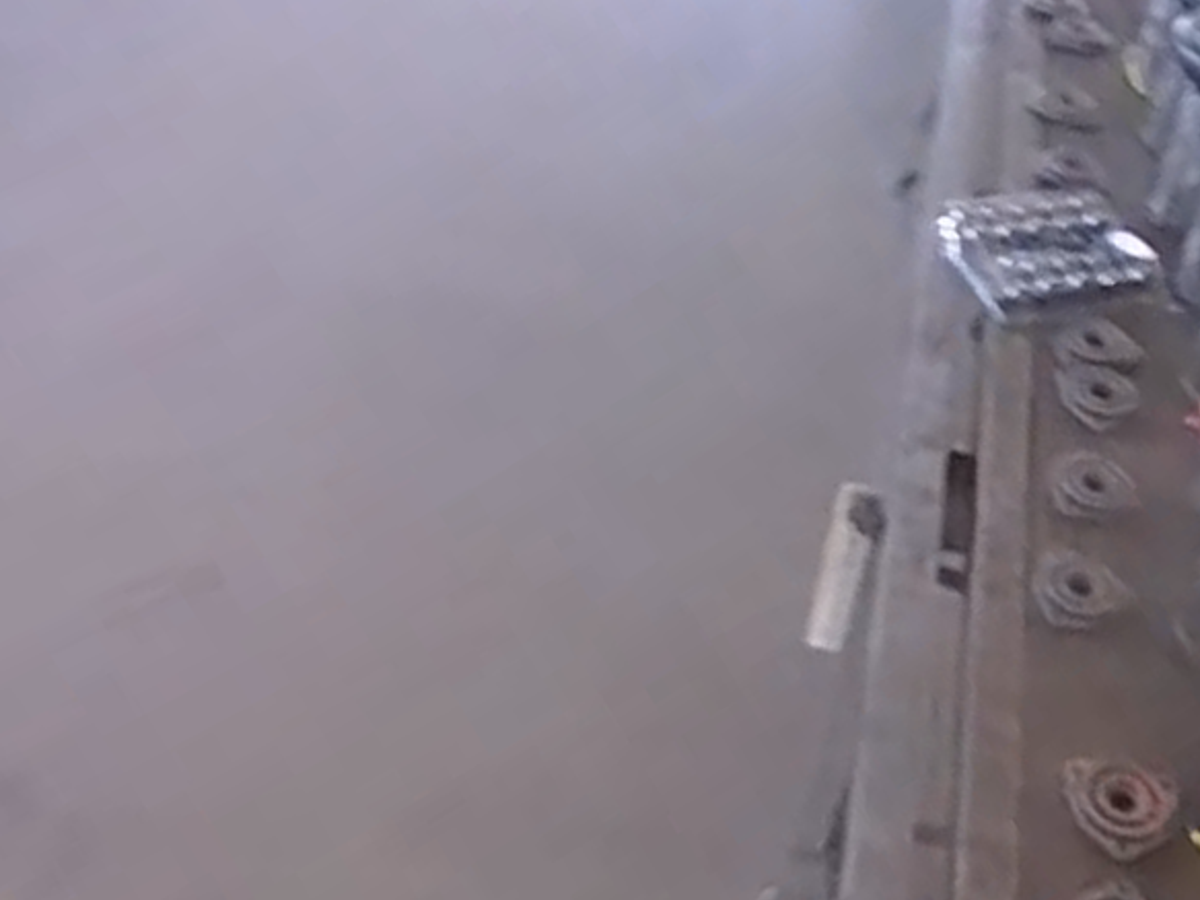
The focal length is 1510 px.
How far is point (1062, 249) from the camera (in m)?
1.32
